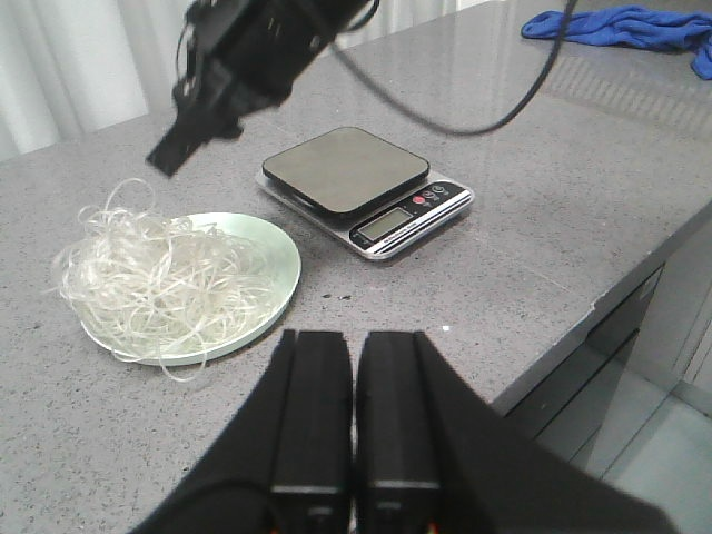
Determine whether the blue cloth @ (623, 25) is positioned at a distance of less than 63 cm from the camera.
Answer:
No.
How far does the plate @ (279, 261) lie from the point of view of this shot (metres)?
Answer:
I'd say 0.491 m.
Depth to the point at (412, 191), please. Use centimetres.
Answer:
It's roughly 55.1 cm from the lens.
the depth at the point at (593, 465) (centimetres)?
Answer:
It's 117.4 cm away.
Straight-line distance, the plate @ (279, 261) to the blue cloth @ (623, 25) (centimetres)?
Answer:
Approximately 77.2 cm.
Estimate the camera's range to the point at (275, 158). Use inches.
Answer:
23.2 in.
